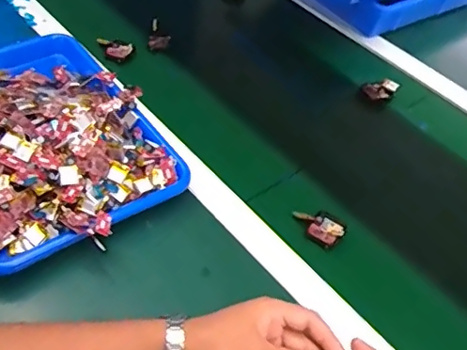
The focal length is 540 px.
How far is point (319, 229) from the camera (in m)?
0.617
